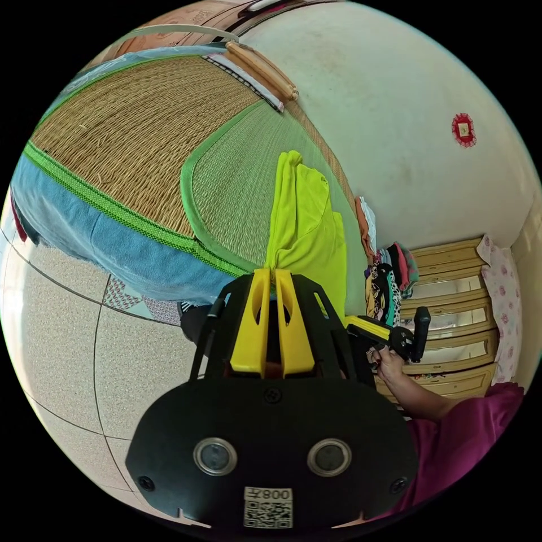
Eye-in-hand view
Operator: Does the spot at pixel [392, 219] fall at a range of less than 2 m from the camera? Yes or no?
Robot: Yes
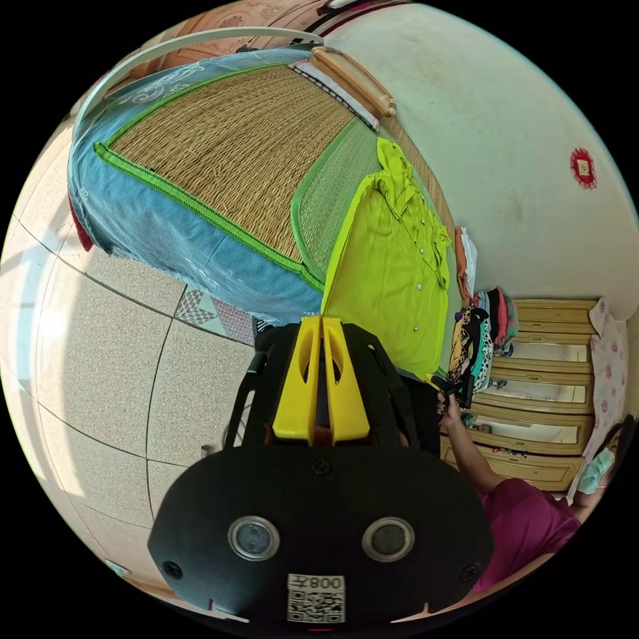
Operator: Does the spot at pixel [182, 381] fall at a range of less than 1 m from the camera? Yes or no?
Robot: Yes
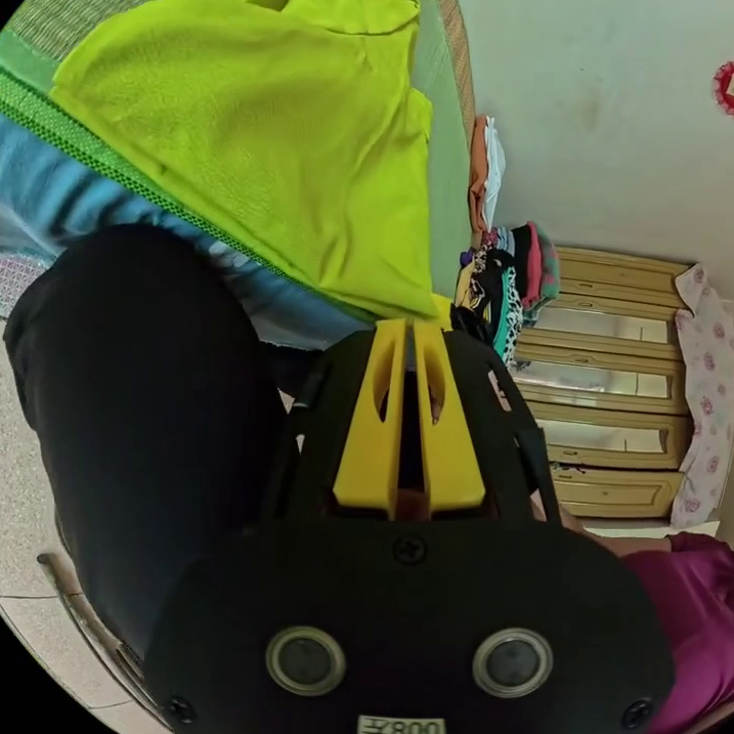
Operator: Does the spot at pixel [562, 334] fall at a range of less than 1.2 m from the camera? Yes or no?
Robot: No
